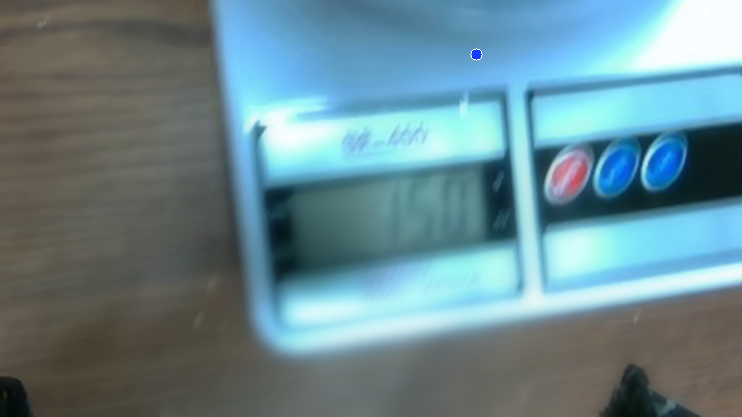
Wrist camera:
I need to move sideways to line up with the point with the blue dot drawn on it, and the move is 4.1 cm to the right.
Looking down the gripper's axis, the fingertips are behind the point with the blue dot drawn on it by 9.3 cm.
